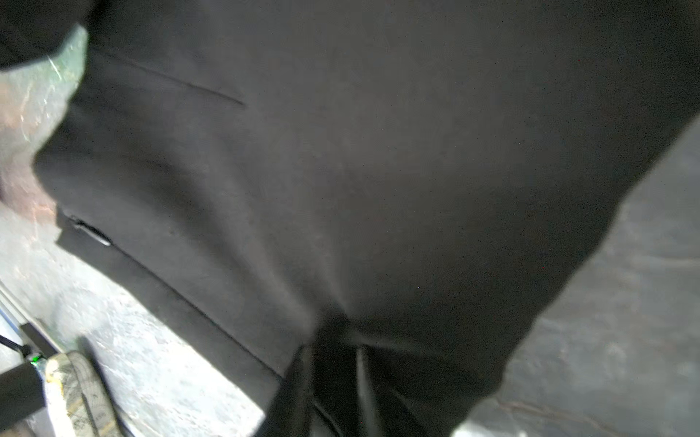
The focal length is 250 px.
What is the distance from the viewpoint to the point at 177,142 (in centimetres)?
10.5

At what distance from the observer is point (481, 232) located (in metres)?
0.072

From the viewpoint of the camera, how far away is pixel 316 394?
0.352ft

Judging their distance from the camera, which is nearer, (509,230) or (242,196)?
(509,230)

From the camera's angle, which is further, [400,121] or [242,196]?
[242,196]

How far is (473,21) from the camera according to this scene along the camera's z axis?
0.062 metres

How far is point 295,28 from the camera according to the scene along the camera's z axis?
7.8 cm

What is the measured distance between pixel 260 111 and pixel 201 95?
29mm

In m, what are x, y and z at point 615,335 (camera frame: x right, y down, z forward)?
(0.074, 0.029, 0.065)

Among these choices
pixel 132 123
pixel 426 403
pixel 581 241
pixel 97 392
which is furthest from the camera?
pixel 97 392

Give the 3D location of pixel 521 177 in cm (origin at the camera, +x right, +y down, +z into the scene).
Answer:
(5.0, -1.0, 6.6)

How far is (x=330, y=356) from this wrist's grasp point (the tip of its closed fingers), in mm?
13

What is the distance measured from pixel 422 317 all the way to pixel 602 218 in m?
0.055

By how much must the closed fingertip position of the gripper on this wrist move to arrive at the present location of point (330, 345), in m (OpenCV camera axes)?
(-0.003, 0.000, 0.010)

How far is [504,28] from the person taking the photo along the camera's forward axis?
2.37 inches

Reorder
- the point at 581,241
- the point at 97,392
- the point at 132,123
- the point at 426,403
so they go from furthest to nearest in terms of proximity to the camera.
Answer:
1. the point at 97,392
2. the point at 132,123
3. the point at 426,403
4. the point at 581,241

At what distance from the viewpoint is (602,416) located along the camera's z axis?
7.0cm

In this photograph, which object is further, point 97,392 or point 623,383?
point 97,392

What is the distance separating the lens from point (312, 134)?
0.275 ft

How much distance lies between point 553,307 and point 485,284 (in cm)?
1.7

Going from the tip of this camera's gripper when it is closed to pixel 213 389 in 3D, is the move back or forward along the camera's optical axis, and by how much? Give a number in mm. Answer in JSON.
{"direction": "forward", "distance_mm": 67}

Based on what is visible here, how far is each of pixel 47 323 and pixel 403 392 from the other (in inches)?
18.36

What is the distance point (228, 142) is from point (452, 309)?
10.0cm

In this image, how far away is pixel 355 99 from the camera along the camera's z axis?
76 millimetres

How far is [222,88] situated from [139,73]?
1.83 inches

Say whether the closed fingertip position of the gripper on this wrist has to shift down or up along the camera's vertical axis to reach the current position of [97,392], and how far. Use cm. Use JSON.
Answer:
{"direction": "down", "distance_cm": 11.4}

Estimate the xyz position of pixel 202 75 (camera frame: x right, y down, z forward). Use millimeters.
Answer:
(-53, -52, 96)
